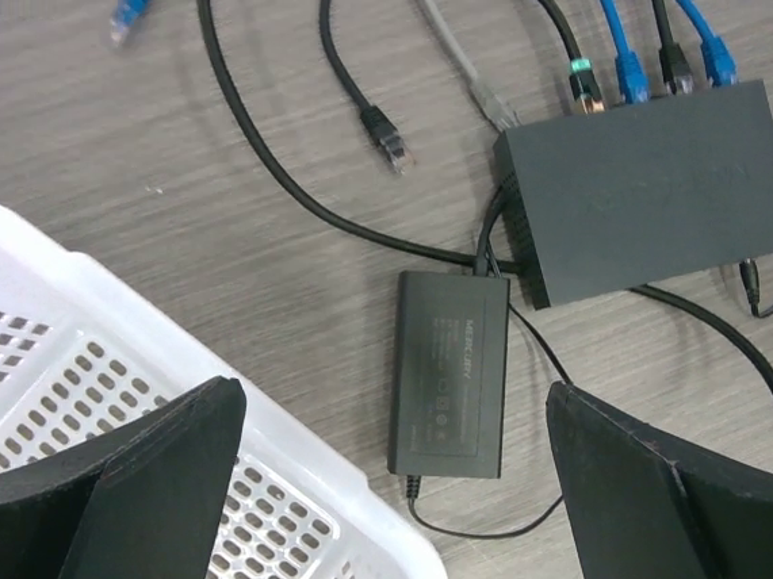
tool tip to the white basket at column 316, row 567: 0.195 meters.
remaining stroke from fingertips to the black power brick at column 451, row 321: 0.096 meters.
sideways move to the black power brick at column 451, row 321: 0.027 meters right.
